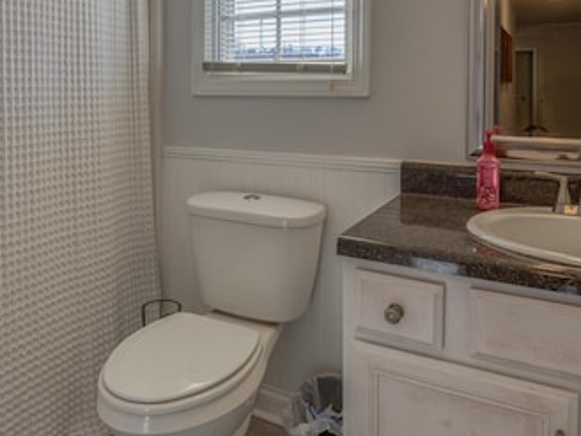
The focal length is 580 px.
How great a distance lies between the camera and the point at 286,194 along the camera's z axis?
198cm

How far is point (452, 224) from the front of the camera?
1427mm

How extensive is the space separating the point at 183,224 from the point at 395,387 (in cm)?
115

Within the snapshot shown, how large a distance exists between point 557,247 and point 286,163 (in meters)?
0.86

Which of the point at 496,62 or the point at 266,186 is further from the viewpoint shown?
the point at 266,186

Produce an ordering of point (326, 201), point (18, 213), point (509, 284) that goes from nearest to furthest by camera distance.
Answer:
point (509, 284) < point (18, 213) < point (326, 201)

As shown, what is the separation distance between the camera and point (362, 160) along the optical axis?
1.85 meters

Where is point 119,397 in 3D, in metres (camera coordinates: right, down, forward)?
(-0.40, 0.41, 1.32)

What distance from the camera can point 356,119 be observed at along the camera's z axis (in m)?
1.85

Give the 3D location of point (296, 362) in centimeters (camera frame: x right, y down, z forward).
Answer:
(1, 50, 208)

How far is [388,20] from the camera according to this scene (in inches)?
69.6

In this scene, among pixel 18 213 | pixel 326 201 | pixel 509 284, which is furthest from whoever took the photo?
pixel 326 201

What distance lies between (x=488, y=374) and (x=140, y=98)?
4.81ft

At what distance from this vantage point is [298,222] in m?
1.75

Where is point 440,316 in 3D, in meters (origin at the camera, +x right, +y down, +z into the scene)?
(0.30, 0.20, 1.24)

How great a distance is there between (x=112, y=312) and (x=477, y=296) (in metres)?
1.30

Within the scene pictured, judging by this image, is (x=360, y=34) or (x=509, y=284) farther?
(x=360, y=34)

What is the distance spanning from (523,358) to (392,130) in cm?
84

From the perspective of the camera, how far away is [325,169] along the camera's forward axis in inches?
75.1

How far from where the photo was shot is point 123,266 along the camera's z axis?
2.06 m

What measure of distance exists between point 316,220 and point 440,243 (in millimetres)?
614

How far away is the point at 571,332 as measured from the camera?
1.13 meters

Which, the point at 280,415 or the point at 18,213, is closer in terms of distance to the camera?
the point at 18,213
